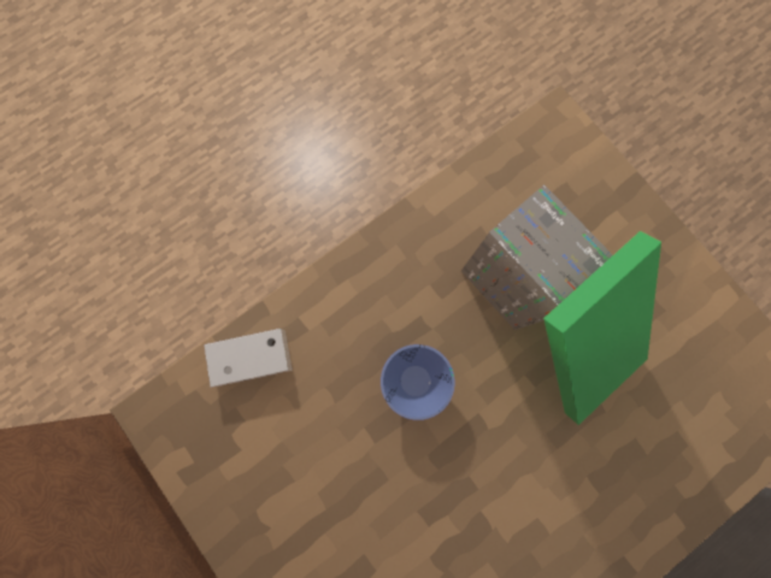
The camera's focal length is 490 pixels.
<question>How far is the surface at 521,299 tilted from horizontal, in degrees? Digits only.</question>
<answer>90</answer>
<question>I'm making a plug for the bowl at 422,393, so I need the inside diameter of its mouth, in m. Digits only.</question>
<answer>0.078</answer>
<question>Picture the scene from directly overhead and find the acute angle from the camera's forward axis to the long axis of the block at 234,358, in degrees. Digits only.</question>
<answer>78</answer>
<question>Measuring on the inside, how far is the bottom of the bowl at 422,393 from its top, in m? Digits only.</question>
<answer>0.036</answer>
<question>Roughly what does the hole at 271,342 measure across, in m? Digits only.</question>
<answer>0.011</answer>
